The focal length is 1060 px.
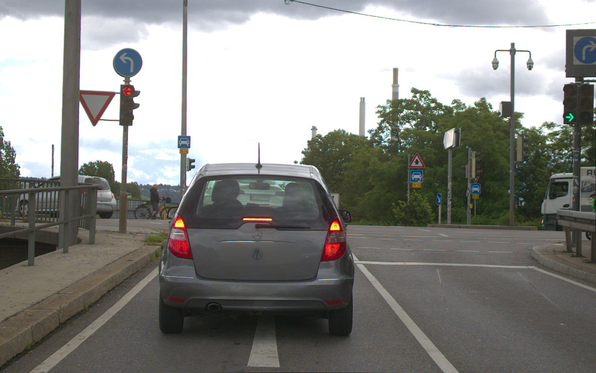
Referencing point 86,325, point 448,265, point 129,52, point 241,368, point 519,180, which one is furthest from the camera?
point 519,180

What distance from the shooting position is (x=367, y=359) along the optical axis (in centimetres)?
864

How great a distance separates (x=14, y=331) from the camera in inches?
328

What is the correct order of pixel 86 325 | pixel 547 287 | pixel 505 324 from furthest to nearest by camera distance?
pixel 547 287, pixel 505 324, pixel 86 325

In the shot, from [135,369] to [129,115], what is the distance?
14.4 m

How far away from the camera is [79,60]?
18.6 meters

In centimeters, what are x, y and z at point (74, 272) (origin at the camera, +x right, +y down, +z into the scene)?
(-274, 110, 1321)

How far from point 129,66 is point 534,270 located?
376 inches

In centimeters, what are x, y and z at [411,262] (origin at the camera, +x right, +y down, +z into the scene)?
(205, 140, 1887)

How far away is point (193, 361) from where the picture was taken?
844 cm

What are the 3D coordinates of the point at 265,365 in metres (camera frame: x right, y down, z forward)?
(-0.24, 1.41, 8.28)

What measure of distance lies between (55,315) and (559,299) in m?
6.78

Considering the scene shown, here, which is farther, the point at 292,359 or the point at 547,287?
the point at 547,287

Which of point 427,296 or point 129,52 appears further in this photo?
point 129,52

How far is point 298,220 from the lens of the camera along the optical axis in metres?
9.18

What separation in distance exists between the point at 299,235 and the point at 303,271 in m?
0.31

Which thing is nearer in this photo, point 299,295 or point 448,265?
point 299,295

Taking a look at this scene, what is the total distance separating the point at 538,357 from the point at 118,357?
350 cm

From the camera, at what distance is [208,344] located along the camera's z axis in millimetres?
9148

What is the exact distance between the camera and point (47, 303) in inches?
400

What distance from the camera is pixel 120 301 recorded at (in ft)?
39.4

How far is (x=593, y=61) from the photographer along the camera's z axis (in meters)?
22.3

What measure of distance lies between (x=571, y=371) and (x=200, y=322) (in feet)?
10.5
